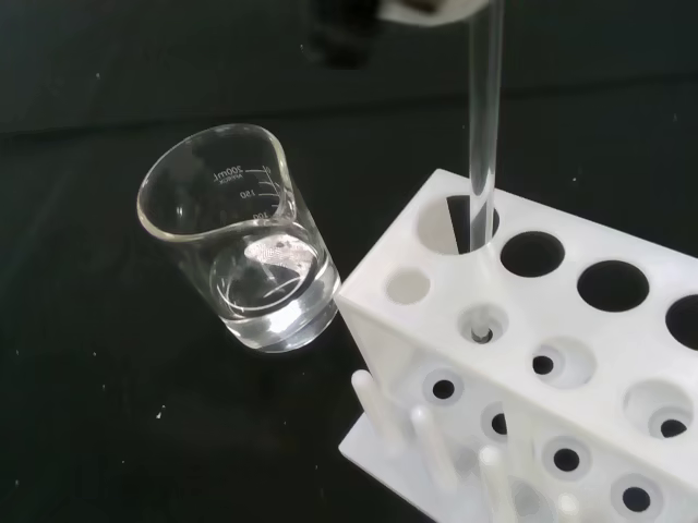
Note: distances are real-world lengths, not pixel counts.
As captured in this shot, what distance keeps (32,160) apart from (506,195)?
39.3 cm

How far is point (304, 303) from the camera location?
0.318 metres

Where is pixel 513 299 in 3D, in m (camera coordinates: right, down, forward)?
(0.053, 0.012, 0.222)

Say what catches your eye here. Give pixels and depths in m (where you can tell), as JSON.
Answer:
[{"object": "clear glass rod", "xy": [481, 141]}, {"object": "white test tube rack", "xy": [544, 350], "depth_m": 0.213}, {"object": "small clear glass beaker", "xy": [245, 256]}]

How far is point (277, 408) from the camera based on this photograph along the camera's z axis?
32.2 cm

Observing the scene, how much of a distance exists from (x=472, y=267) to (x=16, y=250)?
0.337 meters

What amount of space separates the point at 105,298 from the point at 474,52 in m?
0.299

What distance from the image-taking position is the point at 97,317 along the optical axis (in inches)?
15.28

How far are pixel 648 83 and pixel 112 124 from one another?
1.208 feet

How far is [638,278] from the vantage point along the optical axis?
0.719 feet

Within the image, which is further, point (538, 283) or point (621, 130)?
point (621, 130)

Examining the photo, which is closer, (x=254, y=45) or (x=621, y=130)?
(x=621, y=130)

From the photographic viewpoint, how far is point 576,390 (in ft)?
0.648

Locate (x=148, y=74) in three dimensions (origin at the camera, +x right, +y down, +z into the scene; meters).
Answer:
(-0.161, -0.150, 0.532)

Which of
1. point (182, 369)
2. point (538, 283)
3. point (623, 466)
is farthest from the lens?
point (182, 369)

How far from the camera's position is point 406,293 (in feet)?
0.787

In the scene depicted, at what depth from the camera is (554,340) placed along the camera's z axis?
0.211 m

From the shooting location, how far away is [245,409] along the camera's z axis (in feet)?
1.072
